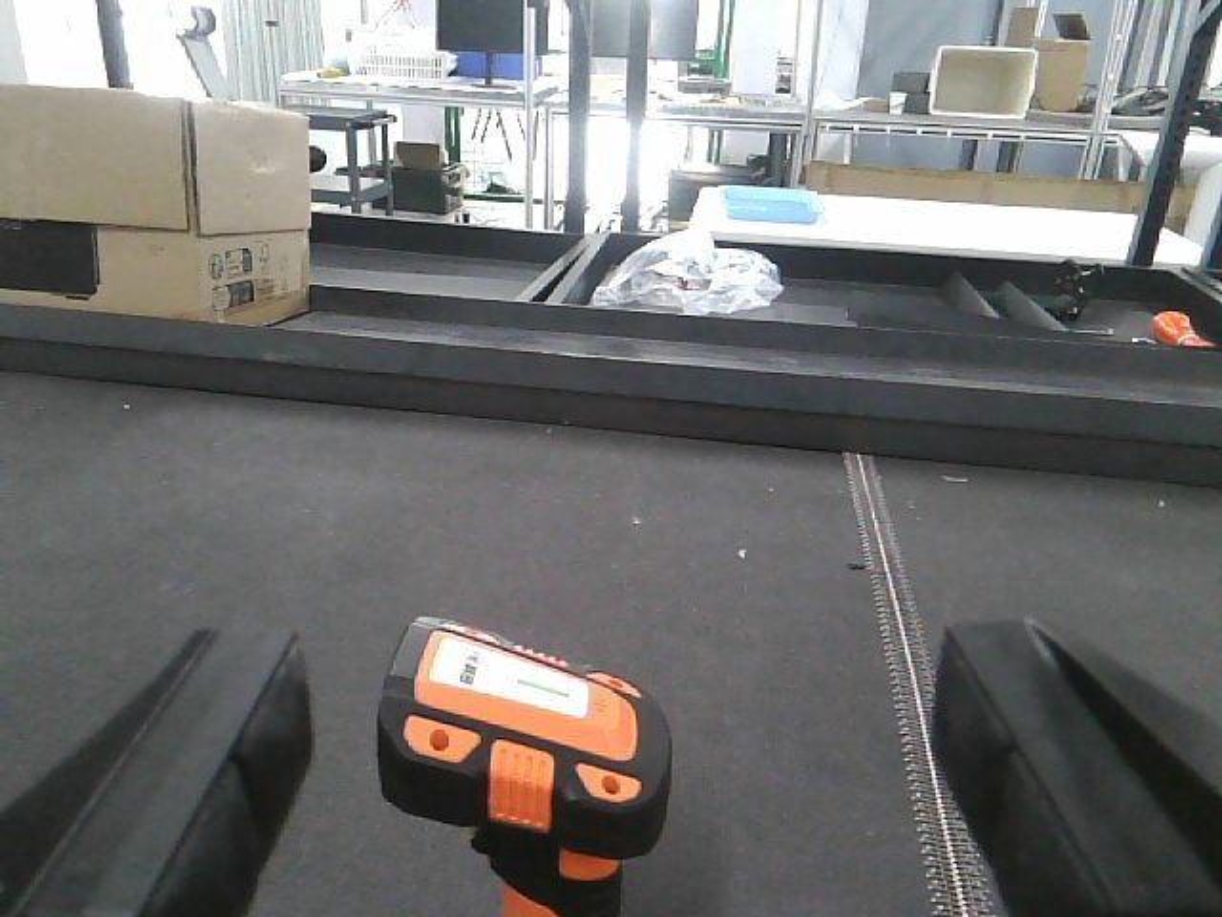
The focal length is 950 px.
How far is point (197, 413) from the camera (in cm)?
95.5
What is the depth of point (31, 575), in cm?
68.5
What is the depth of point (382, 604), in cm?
66.5
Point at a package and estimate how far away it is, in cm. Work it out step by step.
Location: (680, 272)
Endpoints: (623, 265), (780, 281)
Size in the image = sqrt((780 - 623)**2 + (281 - 265)**2) = 158 px
Actual size ~ 28.4 cm
Depth = focal length * actual size / size in the image = 950 * 28.4 / 158 = 170.8 cm
